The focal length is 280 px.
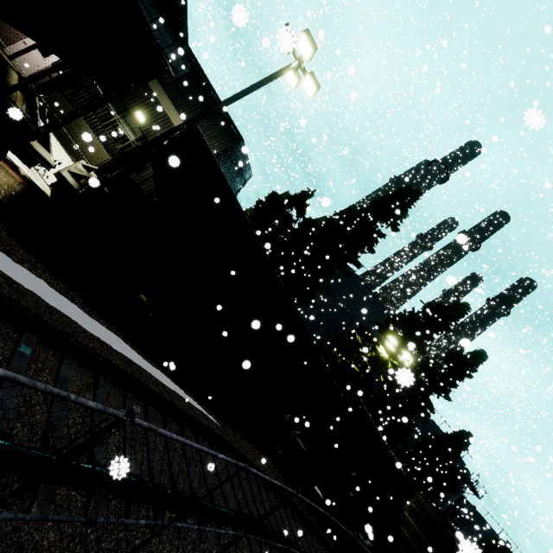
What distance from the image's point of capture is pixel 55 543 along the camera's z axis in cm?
307

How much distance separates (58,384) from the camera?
4.26m

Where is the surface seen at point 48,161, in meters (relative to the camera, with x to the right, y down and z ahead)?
(-4.34, -2.20, 5.27)

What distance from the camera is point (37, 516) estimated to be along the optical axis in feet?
6.70

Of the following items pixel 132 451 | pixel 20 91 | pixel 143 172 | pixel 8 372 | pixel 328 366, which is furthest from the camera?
pixel 328 366

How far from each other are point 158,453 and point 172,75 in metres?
7.45

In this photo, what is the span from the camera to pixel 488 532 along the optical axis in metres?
38.0

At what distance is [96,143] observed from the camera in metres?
13.3

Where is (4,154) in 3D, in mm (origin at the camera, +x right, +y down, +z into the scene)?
(-5056, -2275, 5145)

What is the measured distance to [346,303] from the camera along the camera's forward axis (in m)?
26.0

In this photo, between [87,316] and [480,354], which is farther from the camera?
[480,354]

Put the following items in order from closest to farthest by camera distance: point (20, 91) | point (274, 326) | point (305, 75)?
point (20, 91) < point (274, 326) < point (305, 75)

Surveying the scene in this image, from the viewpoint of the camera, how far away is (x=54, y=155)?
1136 centimetres

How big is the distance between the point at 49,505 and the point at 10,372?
306 centimetres

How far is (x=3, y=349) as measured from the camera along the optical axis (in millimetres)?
3854

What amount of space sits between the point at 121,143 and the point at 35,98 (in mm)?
8149

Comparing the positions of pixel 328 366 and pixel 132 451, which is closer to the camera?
pixel 132 451

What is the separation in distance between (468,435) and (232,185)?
3443cm

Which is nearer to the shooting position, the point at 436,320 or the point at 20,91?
the point at 20,91

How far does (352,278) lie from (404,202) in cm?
826

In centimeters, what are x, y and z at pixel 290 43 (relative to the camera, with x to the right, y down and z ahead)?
(6, -94, 111)

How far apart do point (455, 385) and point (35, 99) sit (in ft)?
92.5

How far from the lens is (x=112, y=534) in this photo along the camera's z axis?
12.2 ft
